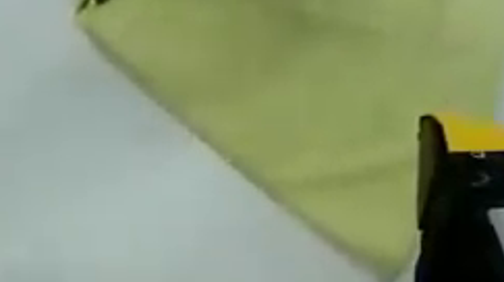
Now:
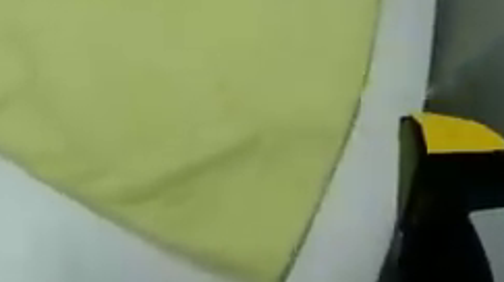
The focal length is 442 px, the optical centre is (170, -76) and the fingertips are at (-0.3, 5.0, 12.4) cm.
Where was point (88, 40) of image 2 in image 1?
[272, 57]
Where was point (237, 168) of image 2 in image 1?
[377, 183]
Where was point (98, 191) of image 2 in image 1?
[264, 173]
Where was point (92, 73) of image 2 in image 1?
[273, 83]
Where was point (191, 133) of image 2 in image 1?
[346, 148]
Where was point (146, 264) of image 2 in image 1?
[295, 237]
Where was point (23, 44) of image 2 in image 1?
[212, 45]
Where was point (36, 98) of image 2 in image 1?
[219, 89]
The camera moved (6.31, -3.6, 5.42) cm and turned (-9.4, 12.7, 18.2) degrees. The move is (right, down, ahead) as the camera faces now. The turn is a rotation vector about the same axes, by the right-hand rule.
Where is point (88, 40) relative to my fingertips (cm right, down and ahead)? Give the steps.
In image 1: (272, 57)
Lens distortion: too large to triangulate
Depth by eye ≈ 21.8 cm
Right of the camera ≈ -4.2 cm
Down from the camera ≈ 6.0 cm
From the fingertips = (right, down, depth) − fingertips = (-4.2, 6.0, 21.8) − (-0.3, 5.0, 12.4) = (-3.9, 1.0, 9.4) cm
Is that point where the fingertips would close? no
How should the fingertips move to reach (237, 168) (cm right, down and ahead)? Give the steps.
In image 1: (377, 183)
Lens distortion: significant, but it mostly cancels in the depth
Corrected for the turn = (377, 183) rotated by (9.4, -12.7, -18.2) degrees = (308, 27)
Parallax in y = 27 − 168 = -141 px
Pixels from centre = 27 − (-76) = 103 px
Depth = (focal length × move down − pixels from centre × move ahead) ÷ parallax = (442 × (-3.6) − 103 × 5.42) ÷ (-141) = (-1591.2 − 558.26) ÷ (-141) = -2149.46 ÷ (-141) = 15.2 cm
Right of the camera ≈ 2.6 cm
Down from the camera ≈ 9.6 cm
From the fingertips = (right, down, depth) − fingertips = (2.6, 9.6, 15.2) − (-0.3, 5.0, 12.4) = (2.9, 4.6, 2.8) cm
Is that point where the fingertips would close? no
